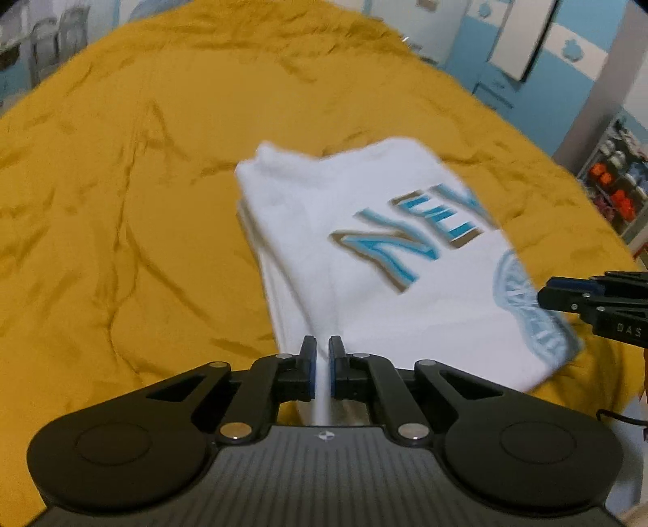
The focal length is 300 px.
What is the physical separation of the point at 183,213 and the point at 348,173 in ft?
0.558

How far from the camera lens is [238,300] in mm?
199

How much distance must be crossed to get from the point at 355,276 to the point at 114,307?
17.3 centimetres

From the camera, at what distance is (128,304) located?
0.587 ft

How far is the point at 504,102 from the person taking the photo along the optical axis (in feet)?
4.783

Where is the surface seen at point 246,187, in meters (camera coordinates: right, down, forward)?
(-0.064, -0.066, 0.227)

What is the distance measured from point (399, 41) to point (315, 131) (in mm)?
1372

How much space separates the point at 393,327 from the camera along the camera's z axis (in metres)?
0.178

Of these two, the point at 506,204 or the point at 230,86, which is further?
the point at 230,86

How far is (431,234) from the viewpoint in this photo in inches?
10.00

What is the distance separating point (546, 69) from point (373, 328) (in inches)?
75.97

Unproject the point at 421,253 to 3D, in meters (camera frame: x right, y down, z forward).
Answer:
(0.077, -0.014, 0.233)

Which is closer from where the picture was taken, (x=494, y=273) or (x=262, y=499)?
(x=262, y=499)

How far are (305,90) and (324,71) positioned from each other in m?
0.174

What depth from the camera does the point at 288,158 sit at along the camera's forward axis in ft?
0.926

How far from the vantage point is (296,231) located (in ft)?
0.699

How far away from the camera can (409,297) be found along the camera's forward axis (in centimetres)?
20.1

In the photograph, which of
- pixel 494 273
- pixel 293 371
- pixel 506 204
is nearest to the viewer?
pixel 293 371

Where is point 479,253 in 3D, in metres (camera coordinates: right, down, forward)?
(0.140, -0.016, 0.249)

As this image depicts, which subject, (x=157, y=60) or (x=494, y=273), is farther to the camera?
(x=157, y=60)

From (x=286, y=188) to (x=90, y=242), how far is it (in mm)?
185

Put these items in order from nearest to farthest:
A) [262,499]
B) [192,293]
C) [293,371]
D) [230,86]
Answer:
[262,499], [293,371], [192,293], [230,86]

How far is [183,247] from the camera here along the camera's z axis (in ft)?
0.729
